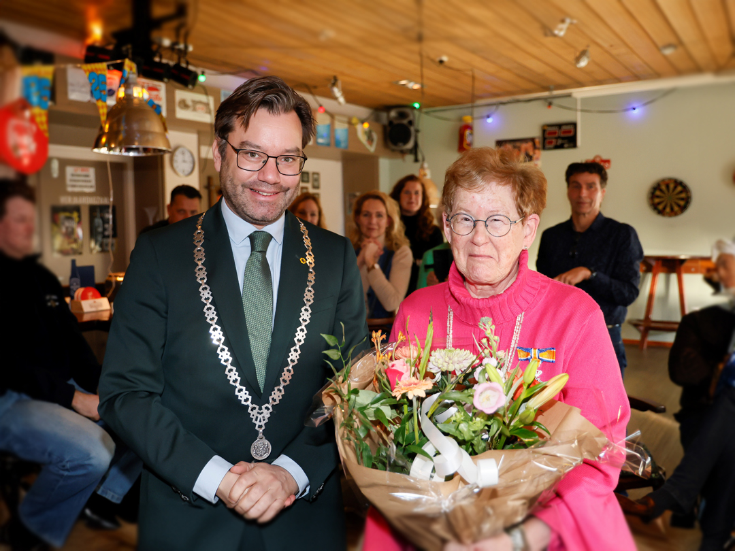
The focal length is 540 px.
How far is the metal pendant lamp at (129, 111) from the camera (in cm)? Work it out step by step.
Edges: (133, 72), (133, 156)
Physical size ≈ 30.7 cm
Size in the image = 156 − 72 = 84 px
Distance from the camera = focal length × physical size ÷ size in the image = 540 × 30.7 ÷ 84 = 197.4 cm
